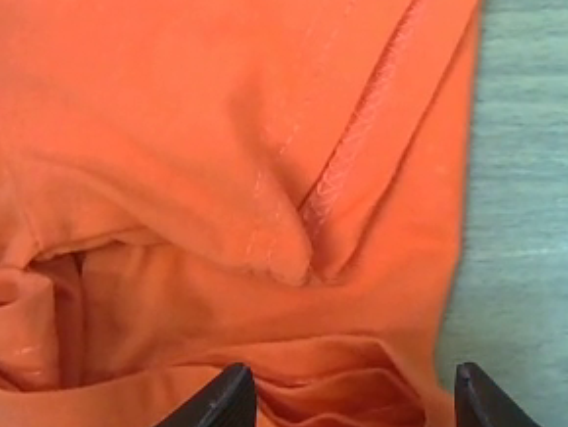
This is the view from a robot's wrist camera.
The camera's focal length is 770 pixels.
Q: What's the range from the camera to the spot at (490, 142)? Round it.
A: 20 centimeters.
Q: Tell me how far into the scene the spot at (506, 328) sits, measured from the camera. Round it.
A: 19 centimeters.
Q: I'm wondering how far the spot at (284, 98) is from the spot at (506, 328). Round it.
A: 8 centimeters.
